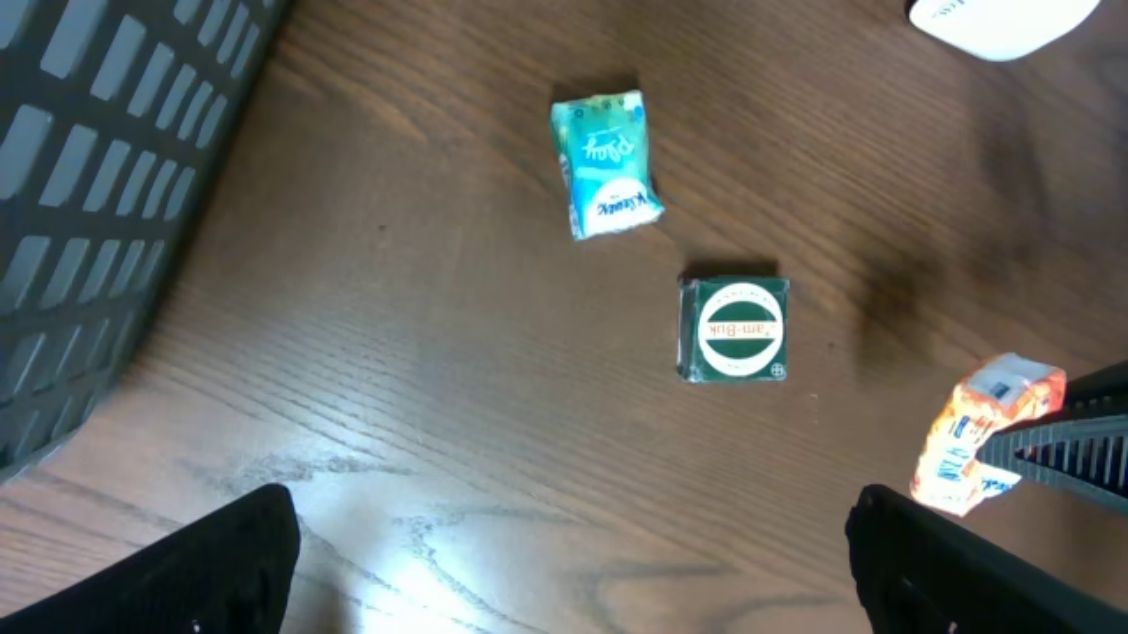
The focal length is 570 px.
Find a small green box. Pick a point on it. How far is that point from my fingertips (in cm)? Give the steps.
Where the fingertips would meet: pixel (561, 520), depth ≈ 9.5 cm
Small green box: pixel (734, 307), depth ≈ 34.2 cm
Forward = object depth - fingertip depth = 34.2 - 9.5 = 24.7 cm
Right of the fingertips ≈ 10.0 cm
Down from the fingertips ≈ -4.0 cm
Distance = sqrt(forward^2 + right^2 + down^2) = sqrt(24.7^2 + 10.0^2 + (-4.0)^2) = 26.9 cm
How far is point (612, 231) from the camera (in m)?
0.326
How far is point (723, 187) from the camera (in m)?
0.364
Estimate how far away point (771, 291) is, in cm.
34.6
